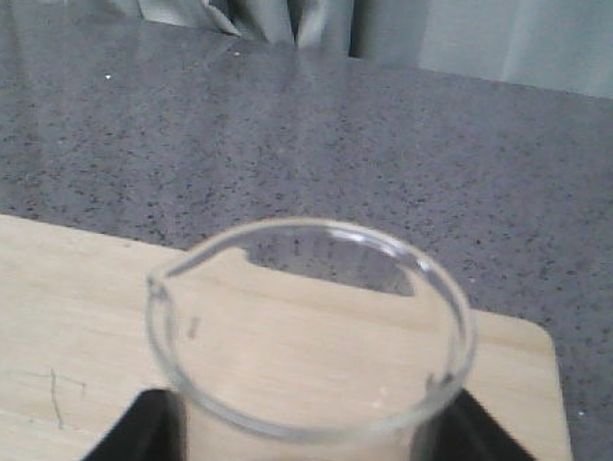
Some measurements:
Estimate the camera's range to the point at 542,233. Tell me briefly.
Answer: Maybe 29.2 cm.
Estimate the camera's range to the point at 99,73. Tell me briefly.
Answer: Maybe 41.6 cm.
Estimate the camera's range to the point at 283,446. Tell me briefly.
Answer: Maybe 9.8 cm.
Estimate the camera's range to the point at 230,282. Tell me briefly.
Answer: Maybe 12.5 cm.
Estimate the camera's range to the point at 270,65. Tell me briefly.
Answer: Maybe 46.6 cm.
